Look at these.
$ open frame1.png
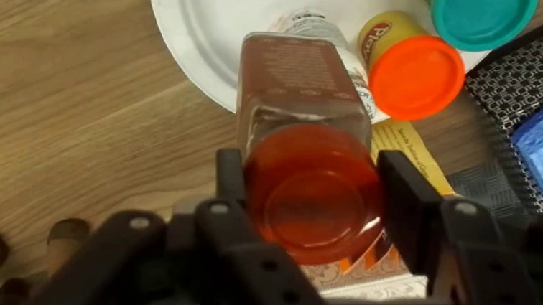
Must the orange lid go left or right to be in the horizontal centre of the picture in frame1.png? Left.
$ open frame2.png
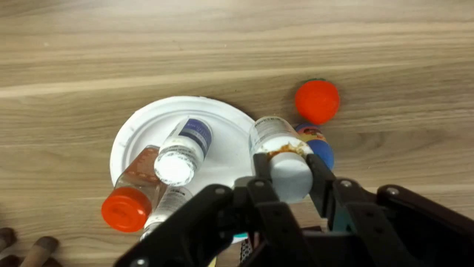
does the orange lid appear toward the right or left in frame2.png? Left.
